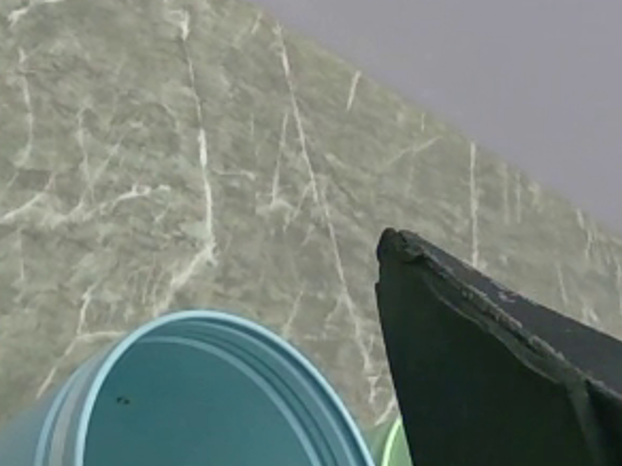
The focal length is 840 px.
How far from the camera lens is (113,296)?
425 millimetres

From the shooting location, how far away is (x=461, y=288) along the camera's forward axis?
0.12 metres

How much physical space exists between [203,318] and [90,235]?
20.9 centimetres

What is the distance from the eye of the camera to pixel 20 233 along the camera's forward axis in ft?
1.31

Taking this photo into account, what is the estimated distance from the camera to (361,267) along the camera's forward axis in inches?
23.27

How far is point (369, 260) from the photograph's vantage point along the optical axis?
0.60m

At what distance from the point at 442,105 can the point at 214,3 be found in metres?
0.25

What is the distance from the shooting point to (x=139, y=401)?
284 millimetres

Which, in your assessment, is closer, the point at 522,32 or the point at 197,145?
the point at 197,145

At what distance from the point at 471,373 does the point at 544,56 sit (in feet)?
2.25

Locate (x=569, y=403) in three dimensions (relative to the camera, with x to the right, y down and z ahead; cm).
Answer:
(2.3, 1.5, 8.3)

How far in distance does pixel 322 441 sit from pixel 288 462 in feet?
0.05

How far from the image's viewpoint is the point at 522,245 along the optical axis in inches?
30.63

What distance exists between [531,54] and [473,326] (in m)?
0.68

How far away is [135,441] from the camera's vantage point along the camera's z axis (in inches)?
11.87

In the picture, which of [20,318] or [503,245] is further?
[503,245]

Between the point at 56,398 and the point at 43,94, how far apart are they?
0.28m

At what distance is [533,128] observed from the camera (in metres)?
0.82

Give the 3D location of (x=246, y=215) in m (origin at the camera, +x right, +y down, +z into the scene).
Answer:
(-0.042, -0.011, 0.529)

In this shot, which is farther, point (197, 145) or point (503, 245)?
point (503, 245)

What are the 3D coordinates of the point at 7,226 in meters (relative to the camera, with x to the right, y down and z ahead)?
(-0.149, -0.002, 0.397)

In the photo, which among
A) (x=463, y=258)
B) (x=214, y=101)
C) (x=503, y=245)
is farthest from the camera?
(x=503, y=245)

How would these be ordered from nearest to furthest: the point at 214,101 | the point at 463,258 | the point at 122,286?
1. the point at 122,286
2. the point at 214,101
3. the point at 463,258
